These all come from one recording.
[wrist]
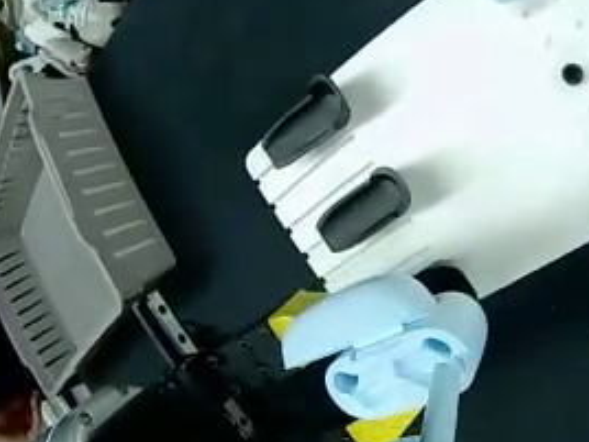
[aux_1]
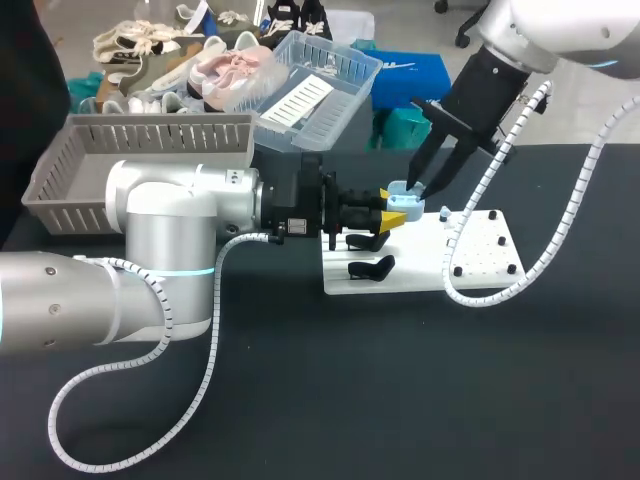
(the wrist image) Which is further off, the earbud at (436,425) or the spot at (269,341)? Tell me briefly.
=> The farther one is the spot at (269,341).
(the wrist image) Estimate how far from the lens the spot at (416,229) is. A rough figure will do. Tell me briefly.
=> Estimated at 26 cm.
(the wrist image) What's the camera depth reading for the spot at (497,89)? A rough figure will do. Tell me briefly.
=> It's roughly 22 cm from the lens.
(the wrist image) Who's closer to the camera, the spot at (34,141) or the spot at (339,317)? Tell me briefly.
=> The spot at (339,317), I think.
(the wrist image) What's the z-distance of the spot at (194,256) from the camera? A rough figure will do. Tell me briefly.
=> Looks like 39 cm.
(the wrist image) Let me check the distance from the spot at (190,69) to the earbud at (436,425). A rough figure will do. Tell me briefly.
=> I'd say 32 cm.
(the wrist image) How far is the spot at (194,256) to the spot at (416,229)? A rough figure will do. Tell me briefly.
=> About 20 cm.
